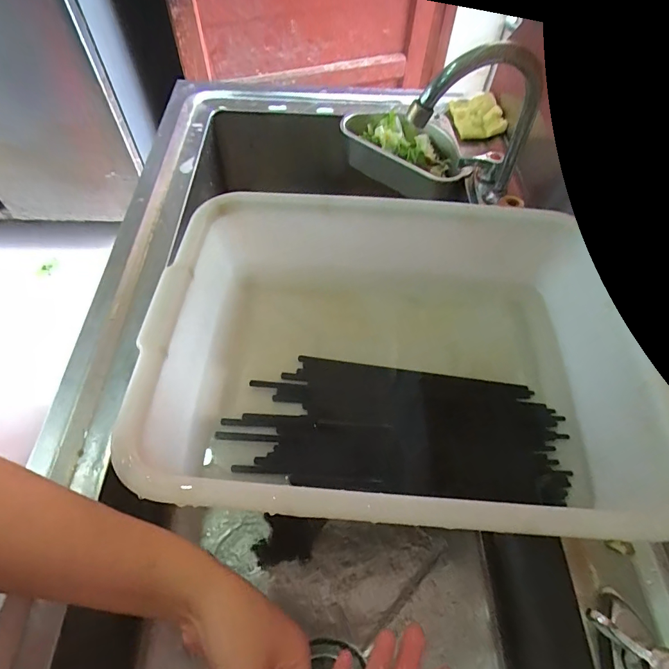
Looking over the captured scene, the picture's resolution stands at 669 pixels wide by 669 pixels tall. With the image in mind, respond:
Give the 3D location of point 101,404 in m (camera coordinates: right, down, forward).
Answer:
(-0.232, 0.070, 0.404)

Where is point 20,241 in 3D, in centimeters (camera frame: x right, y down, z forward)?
(-120.1, -35.7, 155.3)

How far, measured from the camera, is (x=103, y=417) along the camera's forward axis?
0.397 meters

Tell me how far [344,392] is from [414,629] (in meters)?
0.193

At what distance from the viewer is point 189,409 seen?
0.368 m

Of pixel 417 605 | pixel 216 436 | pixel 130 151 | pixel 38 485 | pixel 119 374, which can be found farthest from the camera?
pixel 130 151

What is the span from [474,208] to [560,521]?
0.294 metres

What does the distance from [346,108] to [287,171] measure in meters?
0.184

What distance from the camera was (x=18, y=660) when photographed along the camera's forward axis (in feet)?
0.979

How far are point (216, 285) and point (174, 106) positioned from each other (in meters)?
0.455

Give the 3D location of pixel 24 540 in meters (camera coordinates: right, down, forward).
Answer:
(-0.194, 0.129, 0.255)

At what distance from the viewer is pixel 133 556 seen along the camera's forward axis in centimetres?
27.0

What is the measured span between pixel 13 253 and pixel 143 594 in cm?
181.8

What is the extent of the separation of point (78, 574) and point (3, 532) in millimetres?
52

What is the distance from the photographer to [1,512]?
254mm

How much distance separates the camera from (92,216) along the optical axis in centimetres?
131.6

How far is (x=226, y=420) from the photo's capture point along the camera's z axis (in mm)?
385

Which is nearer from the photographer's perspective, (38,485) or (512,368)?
(38,485)

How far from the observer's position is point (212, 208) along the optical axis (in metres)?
0.404

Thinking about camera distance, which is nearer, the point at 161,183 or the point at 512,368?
the point at 512,368

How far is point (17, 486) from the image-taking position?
10.59 inches

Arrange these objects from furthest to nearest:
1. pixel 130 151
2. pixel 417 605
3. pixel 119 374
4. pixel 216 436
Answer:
1. pixel 130 151
2. pixel 417 605
3. pixel 119 374
4. pixel 216 436

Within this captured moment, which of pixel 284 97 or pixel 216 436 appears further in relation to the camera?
pixel 284 97
